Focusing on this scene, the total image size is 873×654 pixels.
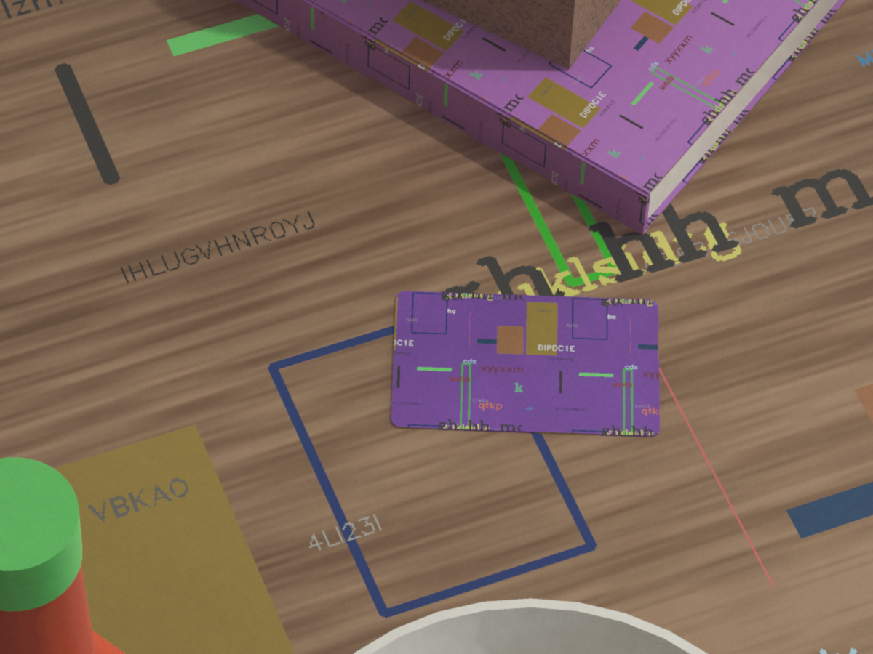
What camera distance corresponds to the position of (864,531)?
3.999 ft

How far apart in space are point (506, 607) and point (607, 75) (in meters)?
0.244

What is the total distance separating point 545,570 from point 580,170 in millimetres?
148

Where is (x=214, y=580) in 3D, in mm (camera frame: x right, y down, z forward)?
(-69, 79, 1202)

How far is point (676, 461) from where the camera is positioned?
1.232 m

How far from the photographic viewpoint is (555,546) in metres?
1.213

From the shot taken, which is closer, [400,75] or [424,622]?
[424,622]

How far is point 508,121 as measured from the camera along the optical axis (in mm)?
1287

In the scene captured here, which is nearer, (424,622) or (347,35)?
(424,622)

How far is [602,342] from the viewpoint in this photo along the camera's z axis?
1.258 meters

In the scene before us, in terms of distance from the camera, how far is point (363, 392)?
4.084 ft

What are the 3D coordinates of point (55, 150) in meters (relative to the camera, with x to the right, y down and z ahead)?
(-0.128, -0.059, 1.299)

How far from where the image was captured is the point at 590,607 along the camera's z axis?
3.680 feet

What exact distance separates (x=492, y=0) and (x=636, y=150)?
0.231 feet

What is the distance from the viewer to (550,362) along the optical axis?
1.253 metres

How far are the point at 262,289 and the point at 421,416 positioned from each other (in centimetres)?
7.2

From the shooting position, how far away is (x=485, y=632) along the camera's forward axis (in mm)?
1128

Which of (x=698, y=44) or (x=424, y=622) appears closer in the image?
(x=424, y=622)

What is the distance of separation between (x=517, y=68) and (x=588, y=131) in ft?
0.115

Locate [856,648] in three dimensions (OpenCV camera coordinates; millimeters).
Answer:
(130, 99, 1194)

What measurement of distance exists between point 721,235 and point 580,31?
83 millimetres
